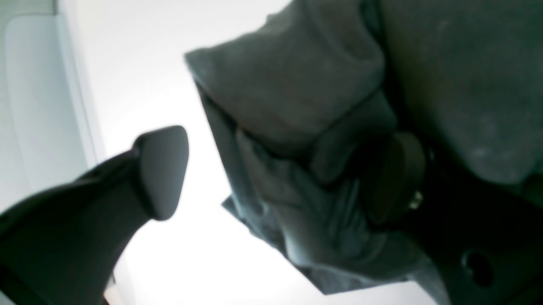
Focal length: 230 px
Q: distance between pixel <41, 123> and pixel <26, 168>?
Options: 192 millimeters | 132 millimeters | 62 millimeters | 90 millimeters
90 millimeters
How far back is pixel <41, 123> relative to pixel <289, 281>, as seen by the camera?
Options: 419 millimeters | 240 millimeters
240 millimeters
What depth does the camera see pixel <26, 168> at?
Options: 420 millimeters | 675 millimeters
420 millimeters
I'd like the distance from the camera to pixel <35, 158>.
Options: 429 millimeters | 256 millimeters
429 millimeters
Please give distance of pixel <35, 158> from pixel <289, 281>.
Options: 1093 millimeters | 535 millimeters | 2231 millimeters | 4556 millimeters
535 millimeters
